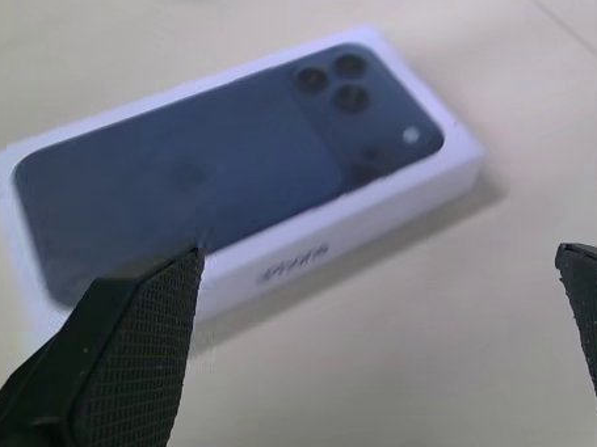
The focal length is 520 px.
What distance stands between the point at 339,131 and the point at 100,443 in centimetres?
17.1

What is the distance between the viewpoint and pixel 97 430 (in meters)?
0.06

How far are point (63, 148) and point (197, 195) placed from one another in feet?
0.20

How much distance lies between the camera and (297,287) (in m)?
0.20

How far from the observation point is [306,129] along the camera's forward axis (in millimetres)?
216

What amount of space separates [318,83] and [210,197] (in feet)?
0.25

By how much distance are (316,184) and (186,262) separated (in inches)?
4.35

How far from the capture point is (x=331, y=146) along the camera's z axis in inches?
8.27

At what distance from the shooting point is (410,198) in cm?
20.8

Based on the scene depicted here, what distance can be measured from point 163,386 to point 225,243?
10.6 centimetres

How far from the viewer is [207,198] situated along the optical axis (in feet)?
0.64

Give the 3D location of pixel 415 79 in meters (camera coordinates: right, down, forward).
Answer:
(0.053, -0.066, 0.232)

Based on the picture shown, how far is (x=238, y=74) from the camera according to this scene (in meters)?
0.24

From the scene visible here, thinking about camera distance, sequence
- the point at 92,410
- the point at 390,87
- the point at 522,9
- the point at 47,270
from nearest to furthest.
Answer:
the point at 92,410 < the point at 47,270 < the point at 390,87 < the point at 522,9

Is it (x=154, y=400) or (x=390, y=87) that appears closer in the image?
(x=154, y=400)

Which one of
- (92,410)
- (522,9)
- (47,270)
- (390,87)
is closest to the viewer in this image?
(92,410)

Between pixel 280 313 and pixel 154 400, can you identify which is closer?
pixel 154 400

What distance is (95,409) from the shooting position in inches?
2.42

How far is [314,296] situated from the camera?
20.1 cm

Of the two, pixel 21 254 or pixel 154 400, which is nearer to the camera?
pixel 154 400

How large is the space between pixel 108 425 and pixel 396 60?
0.21 meters

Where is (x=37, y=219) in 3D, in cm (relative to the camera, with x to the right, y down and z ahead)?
(-9.3, -0.1, 19.0)

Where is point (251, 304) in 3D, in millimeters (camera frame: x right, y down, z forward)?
(-18, 31, 201)
